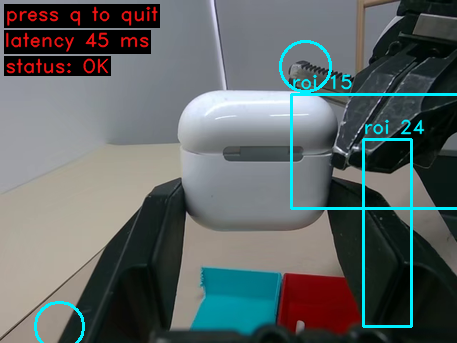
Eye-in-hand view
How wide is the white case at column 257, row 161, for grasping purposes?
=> 0.044 metres
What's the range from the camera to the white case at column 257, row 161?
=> 0.083 metres
